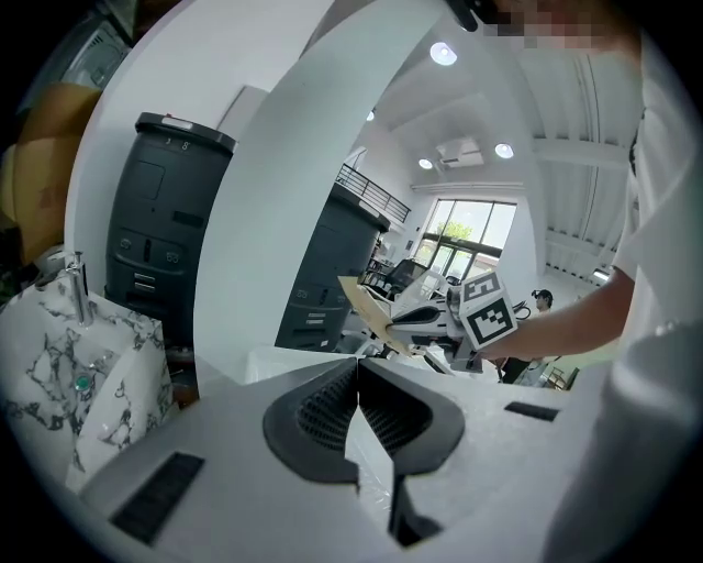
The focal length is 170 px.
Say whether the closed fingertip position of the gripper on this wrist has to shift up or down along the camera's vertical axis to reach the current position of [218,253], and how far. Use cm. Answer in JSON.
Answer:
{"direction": "up", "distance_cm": 10.5}

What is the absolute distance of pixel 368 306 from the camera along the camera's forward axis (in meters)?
0.261

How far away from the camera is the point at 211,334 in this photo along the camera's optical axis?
1.061ft

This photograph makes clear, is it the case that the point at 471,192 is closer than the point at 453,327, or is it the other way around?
the point at 453,327

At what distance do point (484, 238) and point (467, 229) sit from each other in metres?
0.740

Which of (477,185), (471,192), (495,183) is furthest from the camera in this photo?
(471,192)

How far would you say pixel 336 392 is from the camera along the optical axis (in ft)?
0.264

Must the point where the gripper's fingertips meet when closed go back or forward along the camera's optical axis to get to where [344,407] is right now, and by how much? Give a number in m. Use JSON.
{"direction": "back", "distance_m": 0.025}

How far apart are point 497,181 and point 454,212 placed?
6.705 feet

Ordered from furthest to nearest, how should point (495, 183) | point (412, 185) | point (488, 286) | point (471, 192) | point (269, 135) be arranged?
point (412, 185), point (471, 192), point (495, 183), point (269, 135), point (488, 286)

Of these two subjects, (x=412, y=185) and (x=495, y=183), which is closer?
(x=495, y=183)

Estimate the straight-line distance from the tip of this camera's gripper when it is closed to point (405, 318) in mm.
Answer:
188

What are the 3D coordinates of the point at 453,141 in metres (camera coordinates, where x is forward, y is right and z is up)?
(3.751, 3.049, 4.225)

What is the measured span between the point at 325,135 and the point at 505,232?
607.5 centimetres

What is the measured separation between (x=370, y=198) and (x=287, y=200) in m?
6.260

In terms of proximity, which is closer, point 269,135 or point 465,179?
point 269,135

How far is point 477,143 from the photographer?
3.259 meters

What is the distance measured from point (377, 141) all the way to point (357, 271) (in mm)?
6142

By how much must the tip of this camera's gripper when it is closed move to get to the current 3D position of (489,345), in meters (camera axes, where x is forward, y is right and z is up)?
(0.082, 0.190, -0.044)

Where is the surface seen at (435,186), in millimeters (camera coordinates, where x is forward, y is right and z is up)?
(5582, 3185, 3604)

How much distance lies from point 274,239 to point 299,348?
0.677 metres

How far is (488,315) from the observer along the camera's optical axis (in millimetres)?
166

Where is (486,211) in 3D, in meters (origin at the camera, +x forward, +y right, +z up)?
(4.529, 4.498, 2.290)

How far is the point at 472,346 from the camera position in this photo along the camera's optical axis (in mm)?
187

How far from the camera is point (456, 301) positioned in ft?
0.738

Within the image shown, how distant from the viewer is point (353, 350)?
4.583 ft

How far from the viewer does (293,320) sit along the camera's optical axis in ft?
2.408
